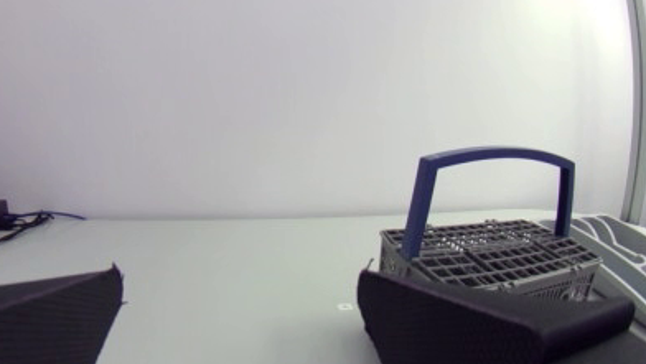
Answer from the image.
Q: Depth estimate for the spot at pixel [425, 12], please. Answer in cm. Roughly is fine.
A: 81 centimeters
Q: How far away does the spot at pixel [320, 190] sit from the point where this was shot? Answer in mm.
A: 830 millimeters
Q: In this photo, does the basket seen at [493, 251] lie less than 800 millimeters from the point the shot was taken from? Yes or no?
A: Yes
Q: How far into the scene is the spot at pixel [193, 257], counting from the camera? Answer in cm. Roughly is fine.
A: 58 centimeters
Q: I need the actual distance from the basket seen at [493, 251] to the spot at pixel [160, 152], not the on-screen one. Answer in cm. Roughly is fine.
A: 65 centimeters
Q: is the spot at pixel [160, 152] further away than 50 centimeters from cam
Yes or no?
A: Yes
